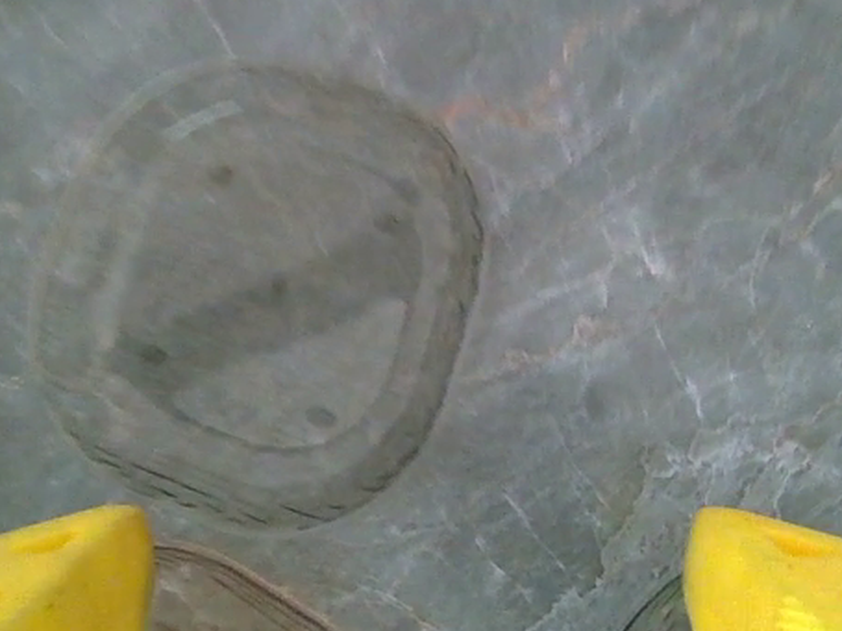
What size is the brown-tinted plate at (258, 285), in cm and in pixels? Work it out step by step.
Physical span ~ 15.1 cm
Opposite edges: (187, 505), (320, 76)
Span in the image = sqrt((320 - 187)**2 + (505 - 76)**2) = 449 px
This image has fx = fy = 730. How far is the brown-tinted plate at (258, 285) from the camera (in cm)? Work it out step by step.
Depth = focal length * physical span / span in the image = 730 * 15.1 / 449 = 24.6 cm
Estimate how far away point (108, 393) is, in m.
0.247
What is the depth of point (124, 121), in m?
0.264
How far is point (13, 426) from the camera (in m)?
0.251
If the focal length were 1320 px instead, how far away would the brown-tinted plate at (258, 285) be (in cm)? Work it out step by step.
Depth = focal length * physical span / span in the image = 1320 * 15.1 / 449 = 44.4 cm
